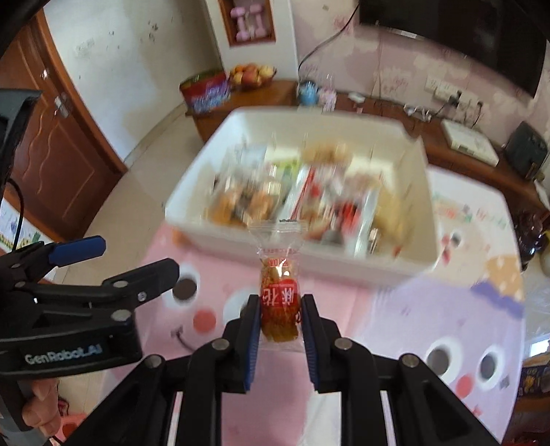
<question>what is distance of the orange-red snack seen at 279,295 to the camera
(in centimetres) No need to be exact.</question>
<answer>10 centimetres</answer>
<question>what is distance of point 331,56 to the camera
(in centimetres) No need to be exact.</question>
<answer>97 centimetres</answer>
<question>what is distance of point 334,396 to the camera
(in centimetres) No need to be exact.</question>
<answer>19 centimetres</answer>
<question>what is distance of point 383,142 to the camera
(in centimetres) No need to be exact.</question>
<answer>33 centimetres</answer>
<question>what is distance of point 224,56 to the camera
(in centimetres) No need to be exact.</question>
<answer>104 centimetres</answer>
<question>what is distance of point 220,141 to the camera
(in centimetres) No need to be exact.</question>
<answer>34 centimetres</answer>
